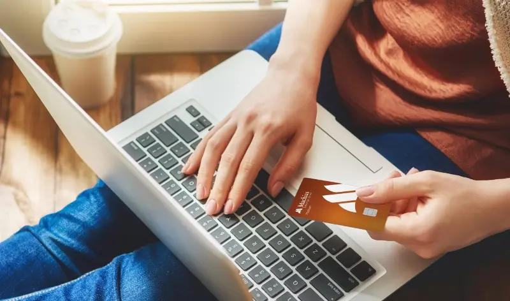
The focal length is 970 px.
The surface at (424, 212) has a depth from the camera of 0.804 m.
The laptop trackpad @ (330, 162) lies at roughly 0.877 m from the camera.
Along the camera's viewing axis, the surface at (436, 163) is 0.884 m out.
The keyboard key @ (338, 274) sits 0.820 m from the camera.
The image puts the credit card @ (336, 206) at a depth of 0.815 m.
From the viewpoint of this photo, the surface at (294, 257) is 0.830 m away.
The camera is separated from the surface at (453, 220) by 0.805 m.
